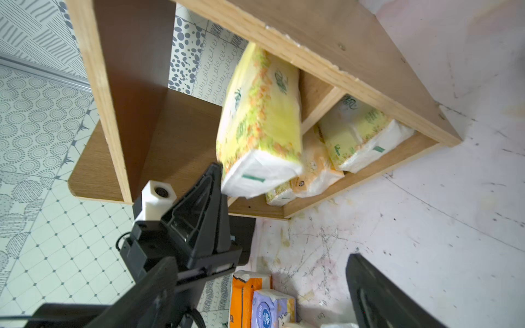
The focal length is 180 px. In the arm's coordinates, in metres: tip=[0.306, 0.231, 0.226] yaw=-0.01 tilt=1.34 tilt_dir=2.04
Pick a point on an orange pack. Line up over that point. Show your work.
Orange pack: at (248, 281)
Spot straight below the gripper: (460, 278)
Gap right in the picture ≈ -0.359 m
Gap up in the picture ≈ 0.004 m
Picture right, in the arm's axes = (cos(yaw), sin(yaw)) = (cos(-0.01), sin(-0.01)) = (1.000, -0.010)
Picture up, in the arm's axes = (-sin(yaw), cos(yaw)) = (0.010, 1.000)
Move = gap right × picture right + gap up × picture up = -0.359 × (1.000, -0.010) + 0.004 × (0.010, 1.000) = (-0.359, 0.008) m
Target = tip + move = (0.306, 0.231) + (-0.359, 0.008) = (-0.053, 0.239) m
Distance to move = √((-0.359)² + 0.008²) = 0.359 m
Lined up before moving (within 0.02 m)? 0.359 ≥ 0.02, so no
